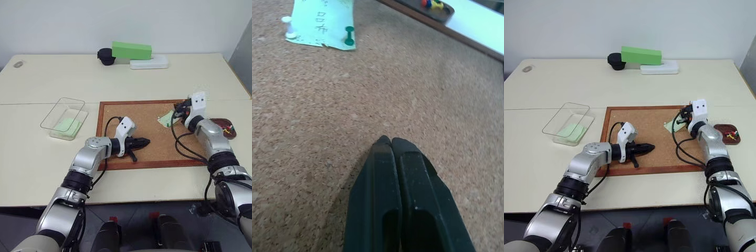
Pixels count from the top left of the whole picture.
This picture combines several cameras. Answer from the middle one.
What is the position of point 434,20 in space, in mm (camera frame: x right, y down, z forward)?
(72, -135, 263)

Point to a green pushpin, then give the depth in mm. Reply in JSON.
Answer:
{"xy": [349, 36], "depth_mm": 164}

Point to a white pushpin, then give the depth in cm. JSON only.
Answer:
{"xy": [288, 23], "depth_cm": 15.4}

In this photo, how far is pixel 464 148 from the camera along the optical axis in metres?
0.126

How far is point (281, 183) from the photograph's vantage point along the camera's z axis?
8.1cm

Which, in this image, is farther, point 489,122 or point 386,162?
point 489,122

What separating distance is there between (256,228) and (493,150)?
0.440 ft

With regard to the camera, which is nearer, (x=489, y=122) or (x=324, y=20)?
(x=489, y=122)

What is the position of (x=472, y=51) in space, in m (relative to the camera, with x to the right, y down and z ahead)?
(0.105, -0.083, 0.230)

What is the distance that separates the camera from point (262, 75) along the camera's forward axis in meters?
0.114

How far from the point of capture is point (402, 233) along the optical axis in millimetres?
60

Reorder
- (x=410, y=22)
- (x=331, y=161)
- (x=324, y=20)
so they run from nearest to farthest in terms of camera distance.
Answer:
1. (x=331, y=161)
2. (x=324, y=20)
3. (x=410, y=22)

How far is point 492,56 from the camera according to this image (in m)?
0.233

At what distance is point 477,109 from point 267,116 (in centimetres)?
14.2

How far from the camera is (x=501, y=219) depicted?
4.01 inches

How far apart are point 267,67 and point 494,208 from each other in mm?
147

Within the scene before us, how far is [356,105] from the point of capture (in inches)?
4.77

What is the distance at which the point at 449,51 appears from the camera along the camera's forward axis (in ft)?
0.690

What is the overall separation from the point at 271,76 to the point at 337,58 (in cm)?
4.8
